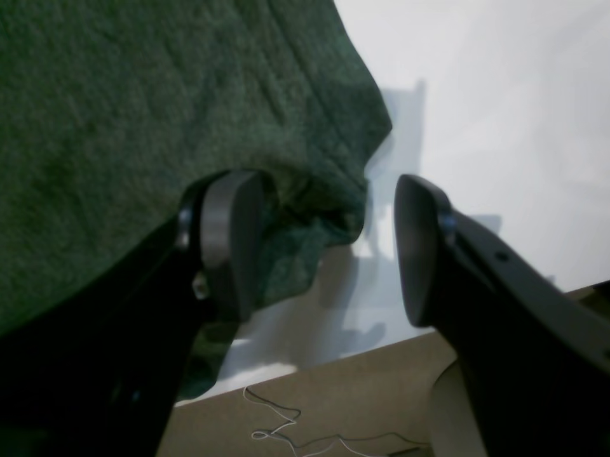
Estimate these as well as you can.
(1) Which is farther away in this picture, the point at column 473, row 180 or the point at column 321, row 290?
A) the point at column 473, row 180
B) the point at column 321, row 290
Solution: B)
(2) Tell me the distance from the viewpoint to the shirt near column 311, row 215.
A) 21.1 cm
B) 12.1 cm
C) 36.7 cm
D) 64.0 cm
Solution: B)
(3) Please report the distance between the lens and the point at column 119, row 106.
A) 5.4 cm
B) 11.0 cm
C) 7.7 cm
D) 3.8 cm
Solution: B)
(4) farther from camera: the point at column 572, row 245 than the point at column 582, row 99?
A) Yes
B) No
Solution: A)
